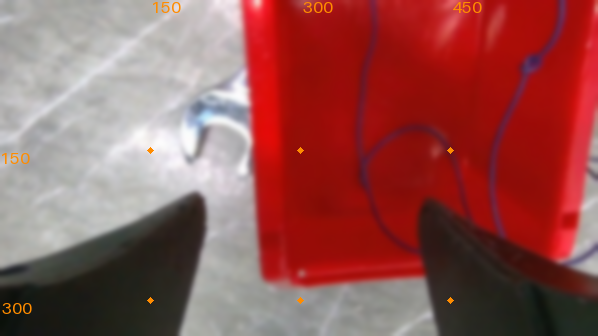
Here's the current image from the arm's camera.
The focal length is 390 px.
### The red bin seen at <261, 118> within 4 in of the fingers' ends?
yes

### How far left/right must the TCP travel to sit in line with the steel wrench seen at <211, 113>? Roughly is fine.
The off-center distance of the steel wrench seen at <211, 113> from the gripper centerline is 2 in left.

